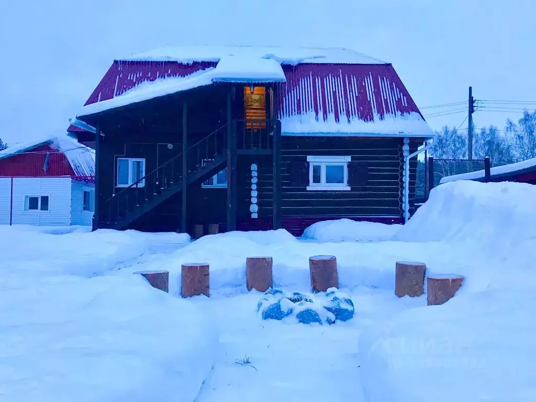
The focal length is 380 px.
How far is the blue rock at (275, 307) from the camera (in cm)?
443.8
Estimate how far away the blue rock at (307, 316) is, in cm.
439.1
